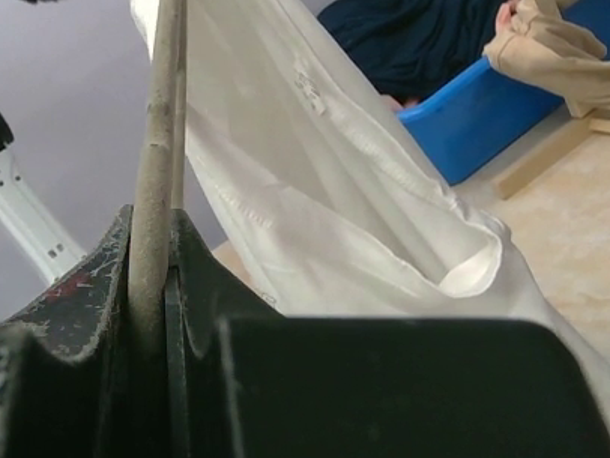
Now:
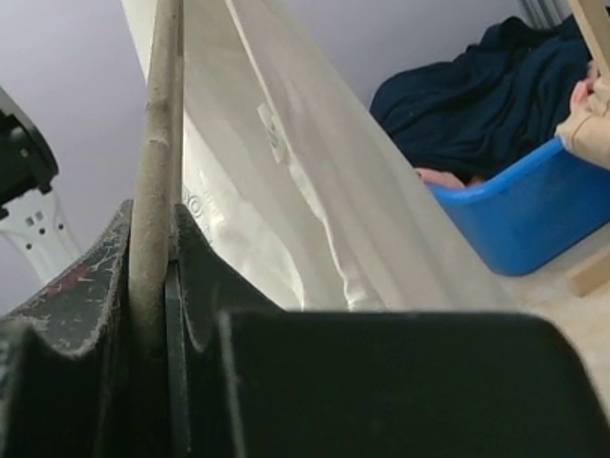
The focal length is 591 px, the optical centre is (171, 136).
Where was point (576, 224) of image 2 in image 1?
[500, 135]
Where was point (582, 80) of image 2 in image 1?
[505, 2]
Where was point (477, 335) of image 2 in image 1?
on the gripper
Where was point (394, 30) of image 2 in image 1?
out of view
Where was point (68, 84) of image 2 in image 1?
[11, 28]
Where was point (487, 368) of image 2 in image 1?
on the gripper
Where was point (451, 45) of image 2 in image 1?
out of view
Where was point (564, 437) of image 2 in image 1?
on the gripper
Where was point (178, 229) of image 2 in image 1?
on the gripper
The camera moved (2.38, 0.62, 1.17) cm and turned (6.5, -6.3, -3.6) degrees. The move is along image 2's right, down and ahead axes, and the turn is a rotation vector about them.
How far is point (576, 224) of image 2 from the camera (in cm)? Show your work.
Match in image 1: (500, 135)
Lens distortion: too large to triangulate
Depth ≈ 63.7 cm
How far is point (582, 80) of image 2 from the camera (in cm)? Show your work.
Match in image 1: (505, 2)
Lens distortion: too large to triangulate
Depth ≈ 64.6 cm
